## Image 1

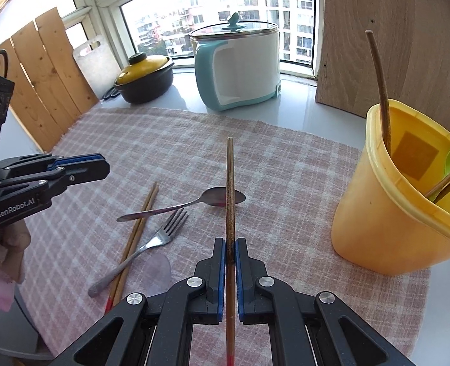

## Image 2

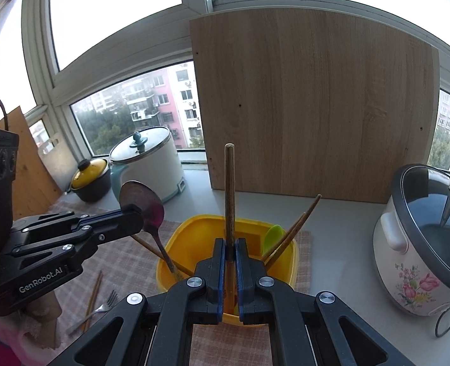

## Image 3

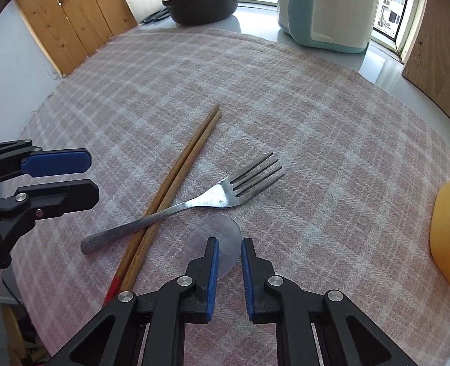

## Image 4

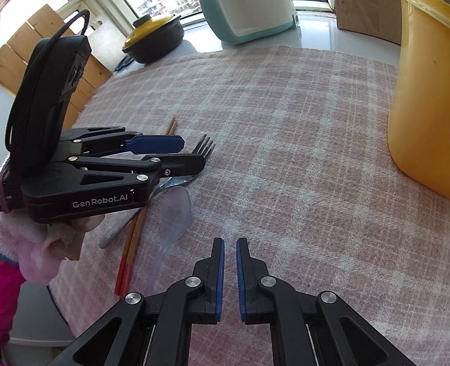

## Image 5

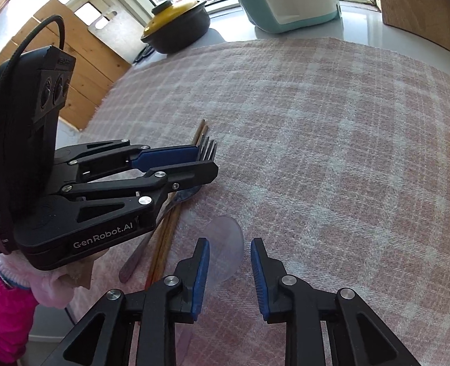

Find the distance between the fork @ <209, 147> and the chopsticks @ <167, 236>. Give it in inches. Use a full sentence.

The distance separating the fork @ <209, 147> and the chopsticks @ <167, 236> is roughly 3.4in.

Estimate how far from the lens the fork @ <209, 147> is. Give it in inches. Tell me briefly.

The picture puts the fork @ <209, 147> at a depth of 6.7in.

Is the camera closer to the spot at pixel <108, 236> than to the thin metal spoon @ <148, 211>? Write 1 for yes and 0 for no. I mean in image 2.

1

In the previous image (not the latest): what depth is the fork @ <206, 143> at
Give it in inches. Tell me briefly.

The fork @ <206, 143> appears at a camera distance of 7.6in.

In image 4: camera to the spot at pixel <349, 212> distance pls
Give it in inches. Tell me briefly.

The depth of the spot at pixel <349, 212> is 4.8in.

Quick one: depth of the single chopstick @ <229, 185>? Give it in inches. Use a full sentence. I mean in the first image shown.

Along the camera's viewing axis, the single chopstick @ <229, 185> is 5.5in out.

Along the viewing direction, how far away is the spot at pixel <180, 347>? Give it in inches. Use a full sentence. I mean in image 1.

The distance between the lens and the spot at pixel <180, 347> is 1.7in.

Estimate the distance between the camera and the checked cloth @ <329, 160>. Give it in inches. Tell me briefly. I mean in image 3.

The scene depth at the checked cloth @ <329, 160> is 5.7in.

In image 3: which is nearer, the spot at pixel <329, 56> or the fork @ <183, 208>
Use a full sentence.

Between the spot at pixel <329, 56> and the fork @ <183, 208>, the one more in the foreground is the fork @ <183, 208>.

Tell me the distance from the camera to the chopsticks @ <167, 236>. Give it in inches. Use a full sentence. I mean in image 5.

Relative to the camera, the chopsticks @ <167, 236> sit at a depth of 6.5in.

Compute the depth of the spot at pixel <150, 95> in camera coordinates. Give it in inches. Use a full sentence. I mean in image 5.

The distance from the camera to the spot at pixel <150, 95> is 12.0in.

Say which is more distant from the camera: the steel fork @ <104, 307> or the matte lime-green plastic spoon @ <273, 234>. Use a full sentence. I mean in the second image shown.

Given the steel fork @ <104, 307> and the matte lime-green plastic spoon @ <273, 234>, the farther one from the lens is the steel fork.

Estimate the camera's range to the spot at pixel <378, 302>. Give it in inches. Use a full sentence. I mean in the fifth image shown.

From the lens, the spot at pixel <378, 302> is about 3.0in away.

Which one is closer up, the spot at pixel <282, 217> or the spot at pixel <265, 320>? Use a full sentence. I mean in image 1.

Of the spot at pixel <282, 217> and the spot at pixel <265, 320>, the camera is closer to the spot at pixel <265, 320>.

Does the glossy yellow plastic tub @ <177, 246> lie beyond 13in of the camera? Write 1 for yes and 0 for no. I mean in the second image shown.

0

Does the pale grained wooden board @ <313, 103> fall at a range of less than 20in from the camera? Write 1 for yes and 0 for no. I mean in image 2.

1

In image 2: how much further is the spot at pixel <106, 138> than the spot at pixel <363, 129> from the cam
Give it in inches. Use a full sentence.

The depth of the spot at pixel <106, 138> minus the depth of the spot at pixel <363, 129> comes out to 15.1in.

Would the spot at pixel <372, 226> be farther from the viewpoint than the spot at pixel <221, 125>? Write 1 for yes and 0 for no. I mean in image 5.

0

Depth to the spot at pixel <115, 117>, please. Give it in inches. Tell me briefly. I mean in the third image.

The depth of the spot at pixel <115, 117> is 8.0in.

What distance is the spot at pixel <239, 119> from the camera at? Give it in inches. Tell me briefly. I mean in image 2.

The scene depth at the spot at pixel <239, 119> is 15.2in.

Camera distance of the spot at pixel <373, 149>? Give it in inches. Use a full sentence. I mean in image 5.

Relative to the camera, the spot at pixel <373, 149> sits at a depth of 4.5in.

